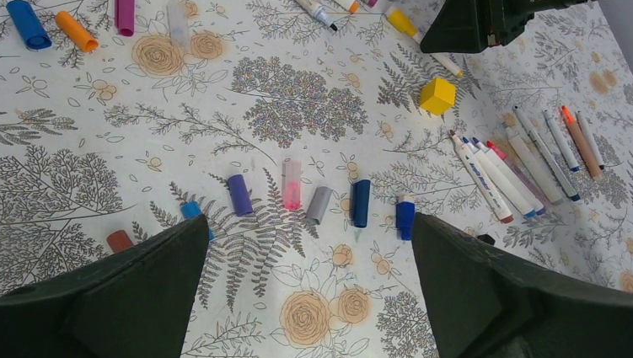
Q: Depth check: which is nearer the camera, the uncapped pens at x=504, y=173 or pixel x=211, y=253?
A: pixel x=211, y=253
Q: Please determine how far apart the uncapped pens at x=504, y=173 and the yellow cube at x=437, y=94 are. In inches, please.
A: 4.6
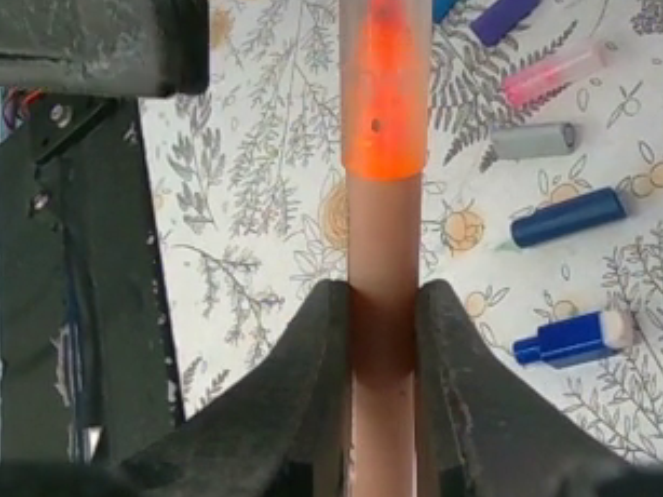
Q: Depth check: which is nearer the camera, the held pen at x=381, y=281 or pixel x=273, y=89?
A: held pen at x=381, y=281
Q: Please determine how far apart pixel x=160, y=305 and the held pen at x=381, y=281 are. In inches, please.
A: 13.4
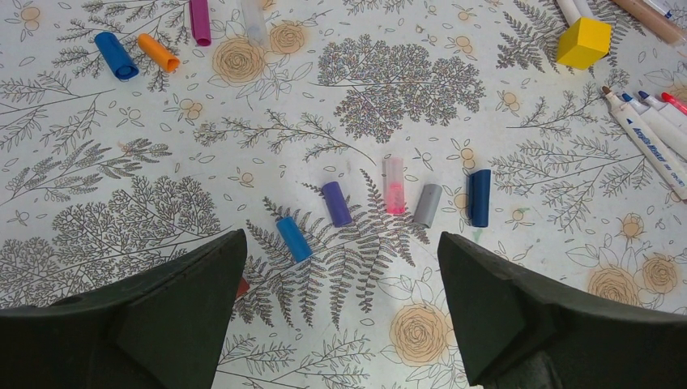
Q: Depth check: which is nearer the camera, the floral tabletop at x=340, y=97 or pixel x=224, y=281?
A: pixel x=224, y=281
Q: Please determine how far apart pixel x=285, y=54 and the floral tabletop at x=340, y=97 are. In inches, please.
A: 2.2
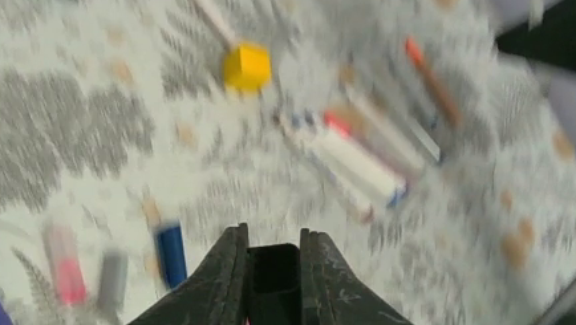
Q: Depth check: which is nearer the camera, the short black cap at x=274, y=307 or pixel x=336, y=185?
A: short black cap at x=274, y=307
Q: Please determine how far apart pixel x=325, y=206 and the short black cap at x=274, y=307 are. In inches, please.
A: 12.4
